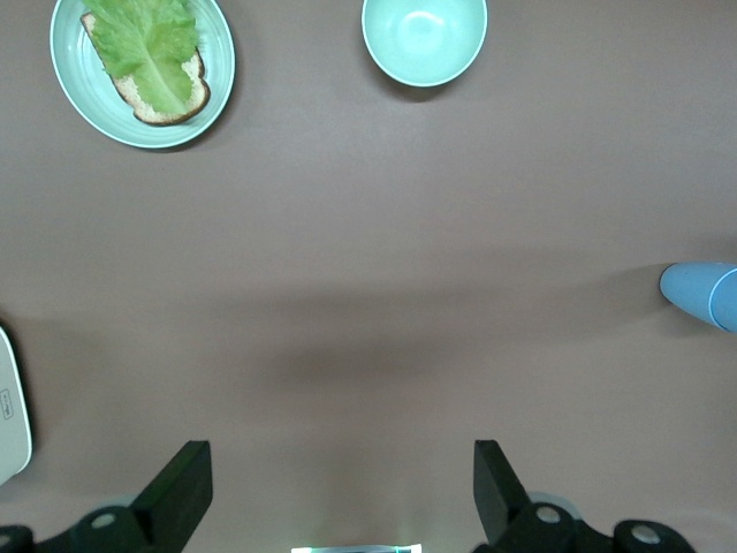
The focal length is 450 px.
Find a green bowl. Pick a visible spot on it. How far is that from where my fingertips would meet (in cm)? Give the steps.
Where the fingertips would meet: at (344, 450), depth ≈ 16.4 cm
Green bowl: at (423, 43), depth ≈ 52.3 cm
Ahead = object depth − fingertip depth = 52.3 − 16.4 = 35.9 cm
Right of the fingertips ≈ 7.0 cm
Down from the fingertips ≈ -34.3 cm
Straight-line distance = √(ahead² + right² + down²) = √(35.9² + 7.0² + (-34.3)²) = 50.1 cm
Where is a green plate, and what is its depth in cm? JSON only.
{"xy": [88, 86], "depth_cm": 51.4}
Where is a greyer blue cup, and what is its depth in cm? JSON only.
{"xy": [703, 288], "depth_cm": 52.2}
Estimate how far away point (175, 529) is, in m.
0.12
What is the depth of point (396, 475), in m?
0.65
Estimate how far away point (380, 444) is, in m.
0.64
